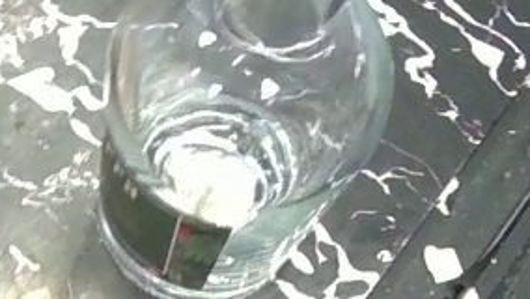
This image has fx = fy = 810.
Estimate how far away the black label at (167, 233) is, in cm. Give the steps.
Real size ≈ 5.1 cm
Opposite edges: (101, 185), (214, 268)
Size in pixels = √((214 − 101)² + (268 − 185)²) = 140 px
Depth = focal length × real size / size in pixels = 810 × 5.1 / 140 = 29.5 cm
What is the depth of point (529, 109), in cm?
43.7
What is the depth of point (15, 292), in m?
0.353
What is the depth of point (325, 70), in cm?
22.6
